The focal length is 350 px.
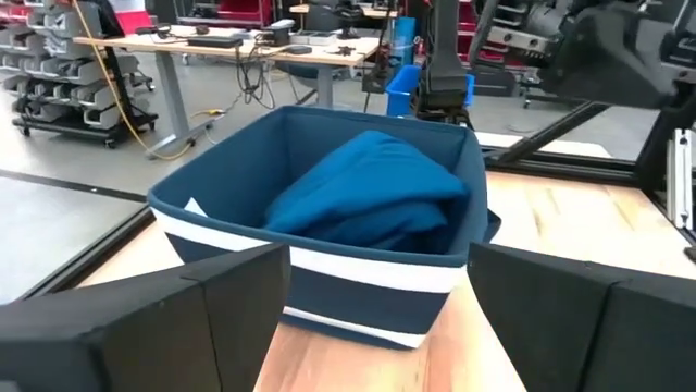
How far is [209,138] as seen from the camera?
2736mm

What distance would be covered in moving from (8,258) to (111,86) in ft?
4.188

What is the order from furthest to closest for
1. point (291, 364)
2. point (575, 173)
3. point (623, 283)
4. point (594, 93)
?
point (575, 173)
point (291, 364)
point (594, 93)
point (623, 283)

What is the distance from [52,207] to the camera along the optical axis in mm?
1984

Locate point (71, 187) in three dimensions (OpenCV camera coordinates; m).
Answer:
(-1.728, -0.069, 2.151)

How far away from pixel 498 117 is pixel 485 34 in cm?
326.2

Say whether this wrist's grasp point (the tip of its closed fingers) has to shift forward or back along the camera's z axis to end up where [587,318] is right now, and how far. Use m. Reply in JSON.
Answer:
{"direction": "back", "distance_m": 0.047}

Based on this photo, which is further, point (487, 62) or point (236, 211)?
point (236, 211)

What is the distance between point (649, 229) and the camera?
49.2cm

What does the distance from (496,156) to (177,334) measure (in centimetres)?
65.3

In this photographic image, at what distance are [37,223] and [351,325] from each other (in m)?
2.277

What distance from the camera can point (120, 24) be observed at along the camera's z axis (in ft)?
6.846

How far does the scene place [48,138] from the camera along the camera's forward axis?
2.742 metres

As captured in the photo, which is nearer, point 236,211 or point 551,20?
point 551,20

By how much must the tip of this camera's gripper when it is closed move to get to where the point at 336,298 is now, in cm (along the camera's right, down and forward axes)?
(-2.2, 6.4, 18.4)

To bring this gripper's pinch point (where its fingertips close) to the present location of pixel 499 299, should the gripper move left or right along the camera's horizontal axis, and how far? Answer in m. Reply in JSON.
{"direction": "right", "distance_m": 0.028}

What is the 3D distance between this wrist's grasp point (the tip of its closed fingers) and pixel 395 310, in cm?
19.0

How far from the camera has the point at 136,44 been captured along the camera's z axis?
198.1 cm

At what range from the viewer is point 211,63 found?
4.491 metres

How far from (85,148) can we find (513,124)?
3449 mm

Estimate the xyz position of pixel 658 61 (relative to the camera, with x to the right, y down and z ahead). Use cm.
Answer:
(22.0, -9.8, 24.9)

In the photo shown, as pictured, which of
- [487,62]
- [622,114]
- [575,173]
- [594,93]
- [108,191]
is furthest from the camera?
[622,114]

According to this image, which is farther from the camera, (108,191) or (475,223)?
(108,191)

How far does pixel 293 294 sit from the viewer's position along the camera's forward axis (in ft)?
1.022

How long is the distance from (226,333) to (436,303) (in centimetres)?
22.8

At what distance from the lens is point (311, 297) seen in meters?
0.306

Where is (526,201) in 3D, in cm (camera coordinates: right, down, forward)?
(27.5, 0.5, 54.8)
